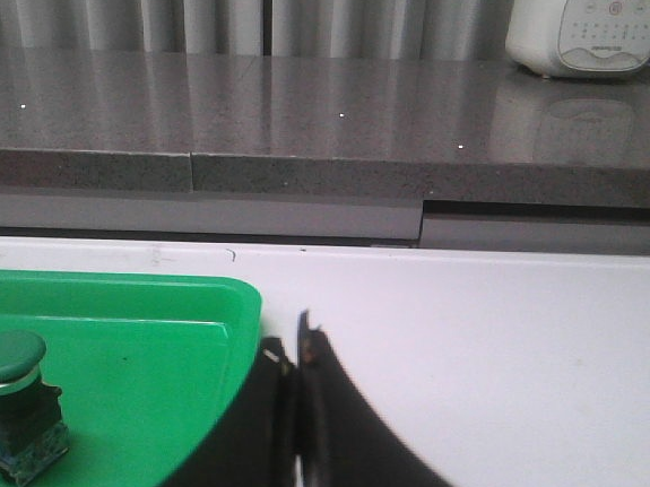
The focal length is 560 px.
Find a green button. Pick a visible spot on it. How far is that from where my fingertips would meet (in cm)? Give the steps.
Where the fingertips would meet: pixel (299, 378), depth ≈ 11.7 cm
Green button: pixel (11, 409), depth ≈ 28.4 cm
Forward = object depth - fingertip depth = 28.4 - 11.7 = 16.7 cm
Right of the fingertips ≈ -14.1 cm
Down from the fingertips ≈ 6.1 cm
Total distance = sqrt(forward^2 + right^2 + down^2) = sqrt(16.7^2 + (-14.1)^2 + 6.1^2) = 22.7 cm
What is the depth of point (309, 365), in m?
0.10
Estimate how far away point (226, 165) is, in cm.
52.0
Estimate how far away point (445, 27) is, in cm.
109.0
